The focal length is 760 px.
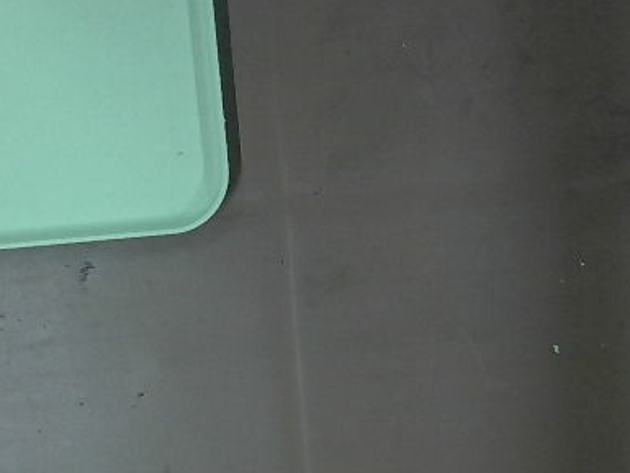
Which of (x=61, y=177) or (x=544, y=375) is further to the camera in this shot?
(x=544, y=375)

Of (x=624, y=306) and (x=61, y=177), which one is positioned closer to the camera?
(x=61, y=177)

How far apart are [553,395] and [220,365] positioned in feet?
0.670

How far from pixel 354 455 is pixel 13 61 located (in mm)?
307

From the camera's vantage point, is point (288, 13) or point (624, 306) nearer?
point (288, 13)

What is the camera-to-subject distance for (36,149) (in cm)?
42.9

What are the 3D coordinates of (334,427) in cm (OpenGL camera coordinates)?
(1.2, -11.8, -46.3)

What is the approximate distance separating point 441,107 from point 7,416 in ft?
1.039

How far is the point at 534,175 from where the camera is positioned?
457 mm

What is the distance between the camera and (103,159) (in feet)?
1.421

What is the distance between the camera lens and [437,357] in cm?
46.4

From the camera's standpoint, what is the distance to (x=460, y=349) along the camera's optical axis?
0.465 meters

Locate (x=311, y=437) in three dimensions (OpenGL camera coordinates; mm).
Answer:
(-2, -124, -463)

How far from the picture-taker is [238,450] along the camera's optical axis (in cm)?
46.0

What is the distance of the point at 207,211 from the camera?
43.8 cm

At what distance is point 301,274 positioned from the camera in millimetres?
452

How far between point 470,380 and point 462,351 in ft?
0.064

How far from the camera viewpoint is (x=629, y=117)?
0.459 meters

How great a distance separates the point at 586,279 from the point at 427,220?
0.334 feet

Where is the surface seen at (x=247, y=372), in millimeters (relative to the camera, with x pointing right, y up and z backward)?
(-40, -82, -455)

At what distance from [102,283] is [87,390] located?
67 mm
